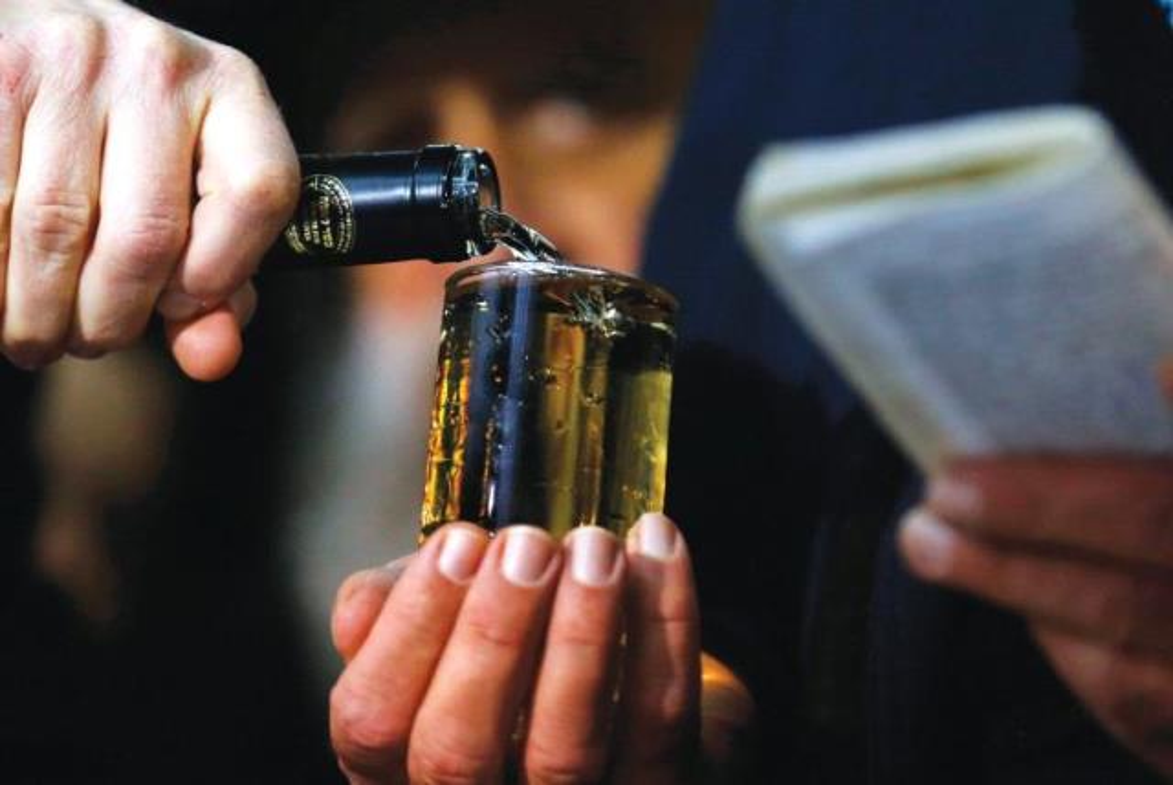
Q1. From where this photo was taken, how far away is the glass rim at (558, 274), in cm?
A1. Close to 36.3 cm.

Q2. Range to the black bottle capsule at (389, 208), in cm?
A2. The depth is 38.7 cm.

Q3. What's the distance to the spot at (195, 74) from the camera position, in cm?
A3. 39.8 cm or so.

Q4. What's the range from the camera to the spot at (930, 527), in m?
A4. It's roughly 0.277 m from the lens.

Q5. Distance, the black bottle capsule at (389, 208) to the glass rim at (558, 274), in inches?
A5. About 2.1 in apart.

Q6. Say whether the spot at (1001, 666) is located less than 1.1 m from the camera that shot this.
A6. Yes

